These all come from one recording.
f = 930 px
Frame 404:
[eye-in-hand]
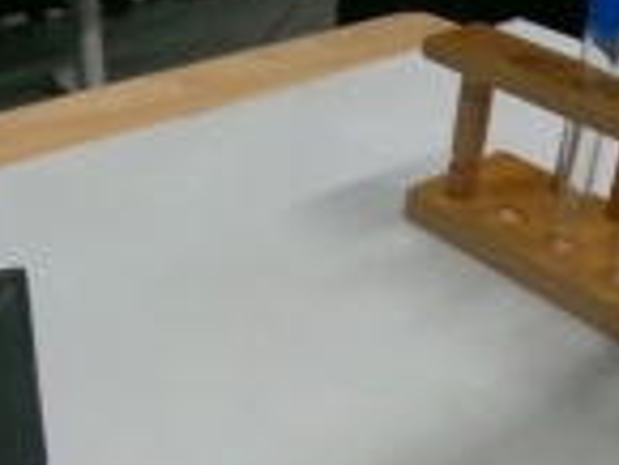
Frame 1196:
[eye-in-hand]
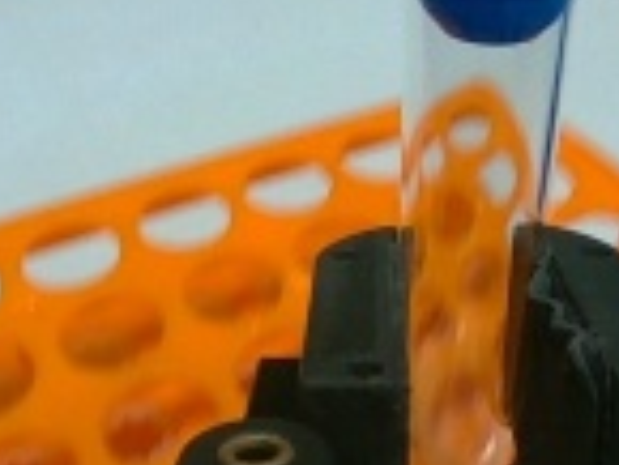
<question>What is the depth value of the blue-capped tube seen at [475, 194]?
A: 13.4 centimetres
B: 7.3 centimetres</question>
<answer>B</answer>
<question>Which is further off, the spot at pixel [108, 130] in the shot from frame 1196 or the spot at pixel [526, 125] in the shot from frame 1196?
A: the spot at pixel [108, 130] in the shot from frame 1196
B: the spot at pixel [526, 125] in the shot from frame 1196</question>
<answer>A</answer>
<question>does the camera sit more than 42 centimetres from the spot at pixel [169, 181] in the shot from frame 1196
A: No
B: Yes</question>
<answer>A</answer>
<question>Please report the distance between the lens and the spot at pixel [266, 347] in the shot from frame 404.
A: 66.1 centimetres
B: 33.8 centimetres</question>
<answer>B</answer>
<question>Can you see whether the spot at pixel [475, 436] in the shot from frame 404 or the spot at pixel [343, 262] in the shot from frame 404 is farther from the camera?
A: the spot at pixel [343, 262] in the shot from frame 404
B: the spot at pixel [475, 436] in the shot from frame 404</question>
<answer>A</answer>
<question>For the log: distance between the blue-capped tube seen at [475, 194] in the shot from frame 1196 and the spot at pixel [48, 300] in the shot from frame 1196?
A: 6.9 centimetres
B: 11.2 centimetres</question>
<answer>B</answer>
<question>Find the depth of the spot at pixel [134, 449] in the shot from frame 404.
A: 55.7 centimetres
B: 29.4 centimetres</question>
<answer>B</answer>
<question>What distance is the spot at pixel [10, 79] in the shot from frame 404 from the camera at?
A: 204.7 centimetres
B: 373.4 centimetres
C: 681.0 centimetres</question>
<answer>A</answer>
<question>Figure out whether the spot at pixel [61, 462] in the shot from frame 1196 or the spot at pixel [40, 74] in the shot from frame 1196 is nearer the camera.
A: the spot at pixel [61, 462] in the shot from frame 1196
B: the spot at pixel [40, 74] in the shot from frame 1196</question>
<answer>A</answer>
